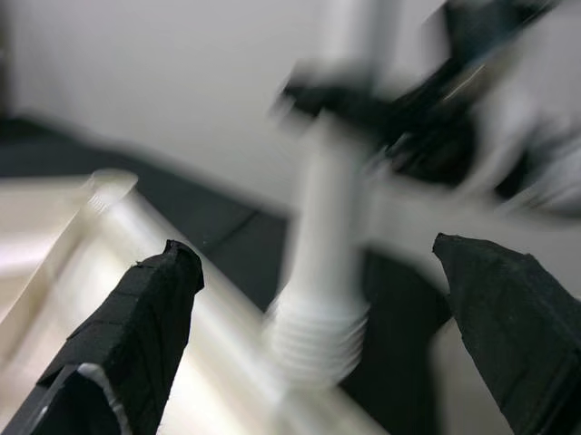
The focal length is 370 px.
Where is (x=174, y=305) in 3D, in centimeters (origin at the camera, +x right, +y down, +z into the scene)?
(-2.7, 2.0, 8.3)

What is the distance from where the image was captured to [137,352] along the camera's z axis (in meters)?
0.07

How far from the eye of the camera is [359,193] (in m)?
0.19

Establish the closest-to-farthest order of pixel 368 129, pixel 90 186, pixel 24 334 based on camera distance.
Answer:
pixel 368 129
pixel 24 334
pixel 90 186

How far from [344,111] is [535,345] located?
0.13 metres

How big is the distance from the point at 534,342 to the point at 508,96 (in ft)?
0.51

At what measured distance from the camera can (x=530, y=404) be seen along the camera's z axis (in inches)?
2.62

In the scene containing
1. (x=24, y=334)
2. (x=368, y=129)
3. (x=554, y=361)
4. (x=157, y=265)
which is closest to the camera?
(x=554, y=361)

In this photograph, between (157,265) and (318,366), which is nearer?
(157,265)

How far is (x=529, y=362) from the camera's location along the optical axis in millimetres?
68

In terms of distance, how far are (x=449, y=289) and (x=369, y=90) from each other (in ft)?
0.35

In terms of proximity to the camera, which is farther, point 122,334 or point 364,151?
point 364,151

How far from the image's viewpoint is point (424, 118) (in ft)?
0.59

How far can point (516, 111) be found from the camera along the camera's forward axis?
182mm

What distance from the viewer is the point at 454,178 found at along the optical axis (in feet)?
0.64

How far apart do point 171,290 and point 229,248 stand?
0.37 m

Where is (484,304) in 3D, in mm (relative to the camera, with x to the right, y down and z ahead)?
(43, 20, 82)

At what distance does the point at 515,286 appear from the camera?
7.3 cm

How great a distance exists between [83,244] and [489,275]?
36.7 centimetres

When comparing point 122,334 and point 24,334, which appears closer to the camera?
point 122,334

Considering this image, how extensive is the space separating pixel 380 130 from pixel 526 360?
12.6 centimetres

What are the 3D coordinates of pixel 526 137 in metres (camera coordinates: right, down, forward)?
(0.120, -0.041, 0.189)

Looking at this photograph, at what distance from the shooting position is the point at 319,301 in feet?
0.66
